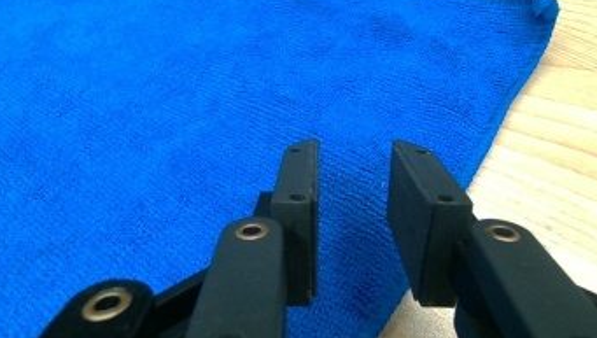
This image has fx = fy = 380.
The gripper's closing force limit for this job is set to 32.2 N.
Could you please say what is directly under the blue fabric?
A light wood-grain surface
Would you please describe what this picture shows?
A black two-fingered gripper is held open above a bright blue cloth lying on a light wood-grain surface.
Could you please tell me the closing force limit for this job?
The closing force limit is 32.2 N.
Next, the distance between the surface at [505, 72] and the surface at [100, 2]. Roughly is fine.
21 cm
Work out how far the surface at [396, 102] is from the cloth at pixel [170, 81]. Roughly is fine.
10 cm
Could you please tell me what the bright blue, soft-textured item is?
A cloth or towel
